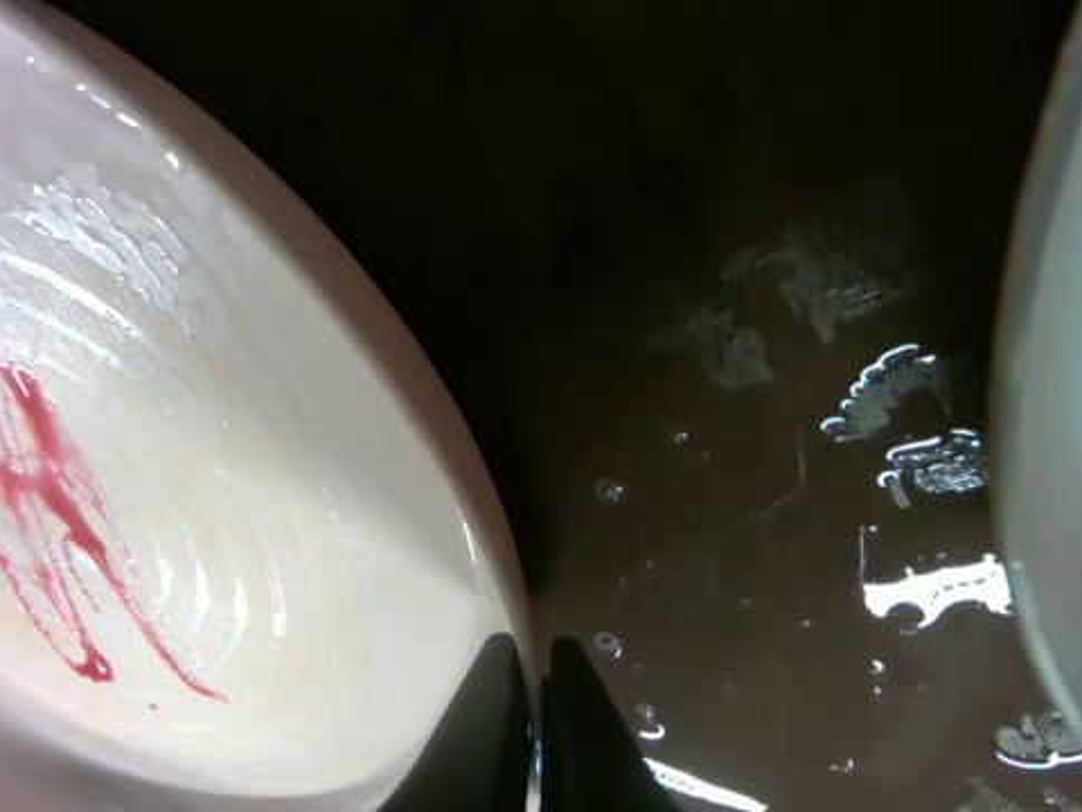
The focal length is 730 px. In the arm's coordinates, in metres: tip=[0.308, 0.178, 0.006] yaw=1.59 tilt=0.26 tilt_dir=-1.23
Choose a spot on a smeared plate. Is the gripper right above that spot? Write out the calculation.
Smeared plate: pixel (86, 519)
Where the gripper would land: (552, 604)
Error right in the image ≈ -0.075 m
Error up in the image ≈ 0.004 m
Image right, in the arm's axes = (cos(yaw), sin(yaw)) = (cos(1.59), sin(1.59)) = (-0.019, 1.000)
Image up, in the arm's axes = (-sin(yaw), cos(yaw)) = (-1.000, -0.019)
Move = error right × image right + error up × image up = -0.075 × (-0.019, 1.000) + 0.004 × (-1.000, -0.019) = (-0.003, -0.075) m
Target = tip + move = (0.308, 0.178) + (-0.003, -0.075) = (0.305, 0.103) m
Distance to move = √((-0.003)² + (-0.075)²) = 0.075 m
Lined up (within 0.02 m)? 0.075 ≥ 0.02, so no
